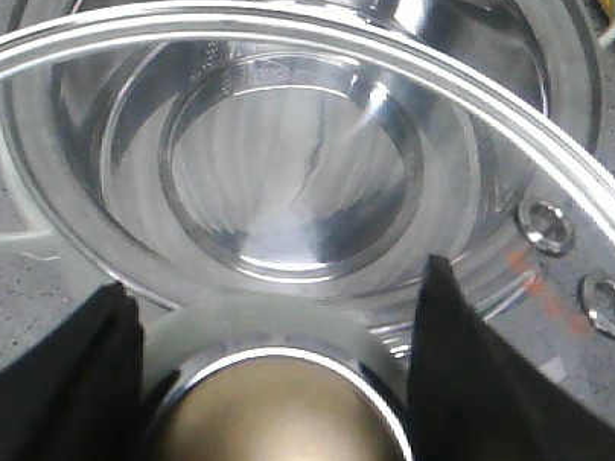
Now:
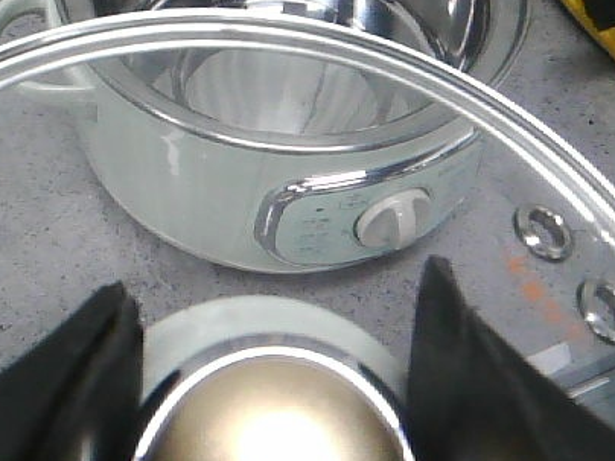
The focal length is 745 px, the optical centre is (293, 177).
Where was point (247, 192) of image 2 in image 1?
hidden
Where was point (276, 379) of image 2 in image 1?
moved
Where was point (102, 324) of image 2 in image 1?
on the gripper
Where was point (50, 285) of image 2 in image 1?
hidden
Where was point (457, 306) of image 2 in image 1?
on the gripper
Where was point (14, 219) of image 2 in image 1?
out of view
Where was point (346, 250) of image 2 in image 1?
hidden
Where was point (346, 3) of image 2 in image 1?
hidden
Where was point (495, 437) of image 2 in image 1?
on the gripper
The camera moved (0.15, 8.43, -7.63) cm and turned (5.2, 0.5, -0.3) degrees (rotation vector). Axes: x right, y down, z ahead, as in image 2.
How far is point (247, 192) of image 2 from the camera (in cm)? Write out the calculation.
Same point in image 1: hidden, so can't triangulate
Estimated depth ≈ 33.8 cm
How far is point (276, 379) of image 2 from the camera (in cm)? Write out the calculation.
Same point in image 1: it moved, so can't triangulate
Estimated depth ≈ 10.3 cm
